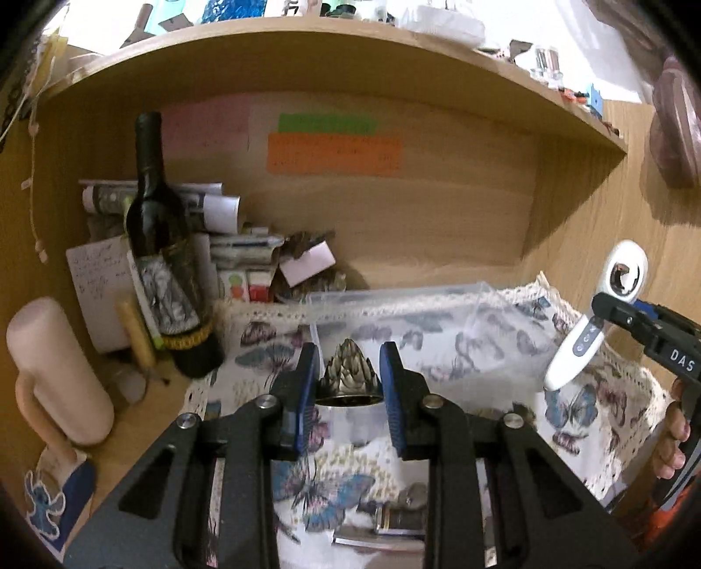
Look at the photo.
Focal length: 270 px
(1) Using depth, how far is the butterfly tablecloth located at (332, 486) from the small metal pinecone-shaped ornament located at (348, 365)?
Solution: 5.8 inches.
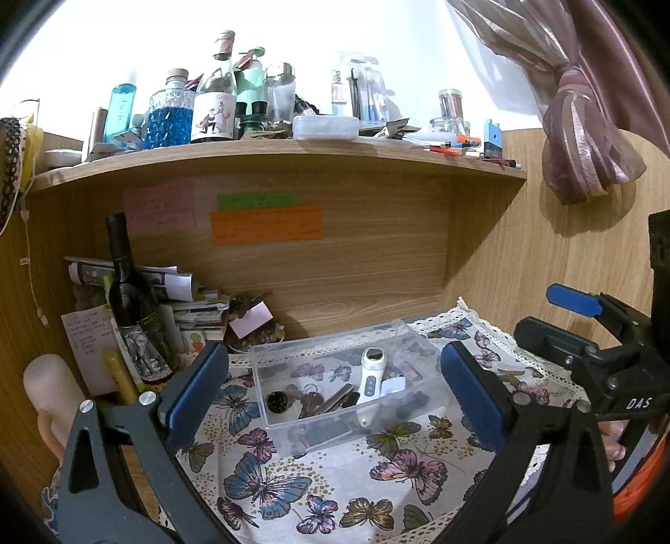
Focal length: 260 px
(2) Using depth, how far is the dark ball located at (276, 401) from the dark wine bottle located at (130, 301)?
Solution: 9.4 inches.
